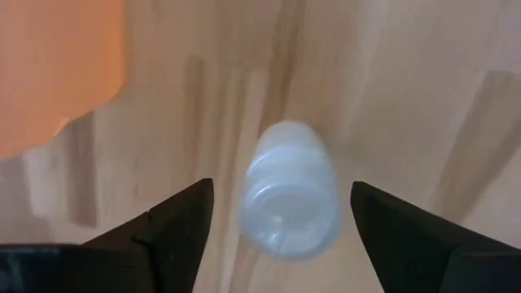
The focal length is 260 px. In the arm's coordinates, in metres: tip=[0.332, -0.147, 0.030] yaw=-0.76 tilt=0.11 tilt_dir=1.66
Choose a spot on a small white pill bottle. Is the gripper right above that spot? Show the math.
Small white pill bottle: pixel (290, 195)
Where the gripper would land: (286, 194)
Offset right in the picture ≈ 0.000 m
Offset up in the picture ≈ 0.013 m
Picture right, in the arm's axes = (cos(yaw), sin(yaw)) = (cos(-0.76), sin(-0.76)) = (0.725, -0.689)
Picture up, in the arm's axes = (-sin(yaw), cos(yaw)) = (0.689, 0.725)
Move = offset right × picture right + offset up × picture up = 0.000 × (0.725, -0.689) + 0.013 × (0.689, 0.725) = (0.009, 0.009) m
Goal = tip + move = (0.332, -0.147) + (0.009, 0.009) = (0.341, -0.138) m
Length of the move = √(0.009² + 0.009²) = 0.013 m
Lined up (within 0.02 m)? 0.013 < 0.02, so yes
